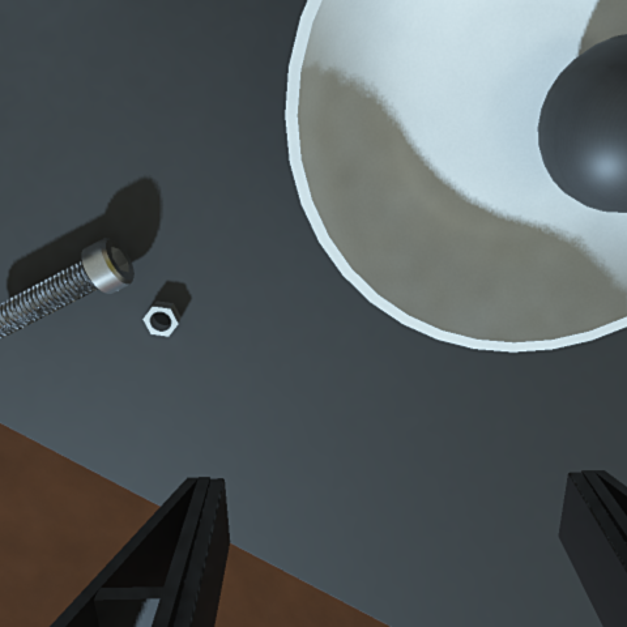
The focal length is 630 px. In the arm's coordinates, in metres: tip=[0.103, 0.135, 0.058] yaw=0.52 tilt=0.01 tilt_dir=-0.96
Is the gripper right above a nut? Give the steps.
Nut: at (158, 327)
Where the gripper would land: (359, 290)
Offset right in the image ≈ -0.063 m
Offset up in the image ≈ -0.019 m
Image right, in the arm's axes = (cos(yaw), sin(yaw)) = (cos(0.52), sin(0.52)) = (0.868, 0.497)
Image up, in the arm's axes = (-sin(yaw), cos(yaw)) = (-0.497, 0.868)
Move = offset right × image right + offset up × image up = -0.063 × (0.868, 0.497) + (-0.019) × (-0.497, 0.868) = (-0.045, -0.048) m
Target = tip + move = (0.103, 0.135) + (-0.045, -0.048) = (0.058, 0.087) m
Distance to move = √((-0.045)² + (-0.048)²) = 0.066 m
Lined up (within 0.02 m)? 0.066 ≥ 0.02, so no
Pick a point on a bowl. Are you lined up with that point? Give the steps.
Bowl: at (474, 182)
Where the gripper would land: (359, 290)
Offset right in the image ≈ 0.035 m
Offset up in the image ≈ 0.026 m
Image right, in the arm's axes = (cos(yaw), sin(yaw)) = (cos(0.52), sin(0.52)) = (0.868, 0.497)
Image up, in the arm's axes = (-sin(yaw), cos(yaw)) = (-0.497, 0.868)
Move = offset right × image right + offset up × image up = 0.035 × (0.868, 0.497) + 0.026 × (-0.497, 0.868) = (0.017, 0.040) m
Target = tip + move = (0.103, 0.135) + (0.017, 0.040) = (0.120, 0.175) m
Distance to move = √(0.017² + 0.040²) = 0.043 m
Lined up (within 0.02 m)? 0.043 ≥ 0.02, so no
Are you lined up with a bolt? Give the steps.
Bolt: at (64, 288)
Where the gripper would land: (359, 290)
Offset right in the image ≈ -0.087 m
Offset up in the image ≈ -0.002 m
Image right, in the arm's axes = (cos(yaw), sin(yaw)) = (cos(0.52), sin(0.52)) = (0.868, 0.497)
Image up, in the arm's axes = (-sin(yaw), cos(yaw)) = (-0.497, 0.868)
Move = offset right × image right + offset up × image up = -0.087 × (0.868, 0.497) + (-0.002) × (-0.497, 0.868) = (-0.075, -0.045) m
Target = tip + move = (0.103, 0.135) + (-0.075, -0.045) = (0.028, 0.090) m
Distance to move = √((-0.075)² + (-0.045)²) = 0.087 m
Lined up (within 0.02 m)? 0.087 ≥ 0.02, so no
